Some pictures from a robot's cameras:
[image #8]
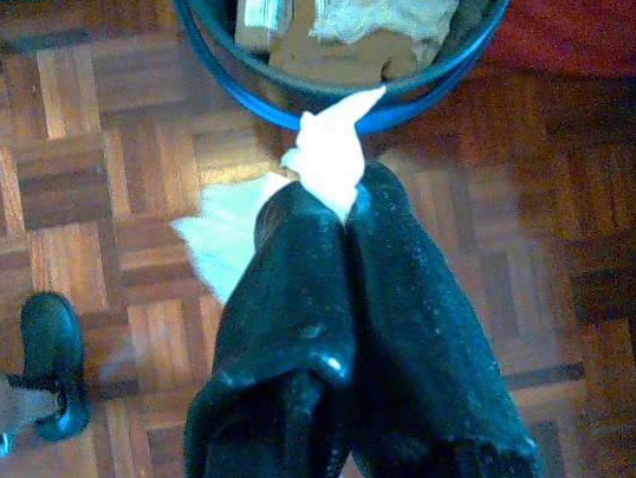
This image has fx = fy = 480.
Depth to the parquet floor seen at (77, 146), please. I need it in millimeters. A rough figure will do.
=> 664 millimetres
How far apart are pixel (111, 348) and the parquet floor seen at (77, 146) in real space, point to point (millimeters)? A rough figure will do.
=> 284 millimetres
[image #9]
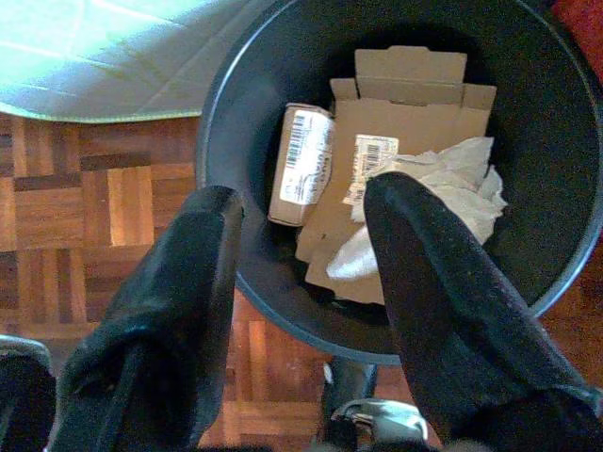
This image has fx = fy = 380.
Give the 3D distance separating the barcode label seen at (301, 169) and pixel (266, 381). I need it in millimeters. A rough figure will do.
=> 365 millimetres
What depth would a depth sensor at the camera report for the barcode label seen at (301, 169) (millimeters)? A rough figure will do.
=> 402 millimetres
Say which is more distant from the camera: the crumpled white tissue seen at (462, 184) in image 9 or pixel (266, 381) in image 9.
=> pixel (266, 381) in image 9
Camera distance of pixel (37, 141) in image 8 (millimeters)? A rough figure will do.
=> 665 millimetres
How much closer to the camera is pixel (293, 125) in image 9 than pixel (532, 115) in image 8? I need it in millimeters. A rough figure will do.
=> 270 millimetres
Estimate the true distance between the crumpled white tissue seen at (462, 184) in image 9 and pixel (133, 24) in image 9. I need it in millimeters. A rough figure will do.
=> 331 millimetres
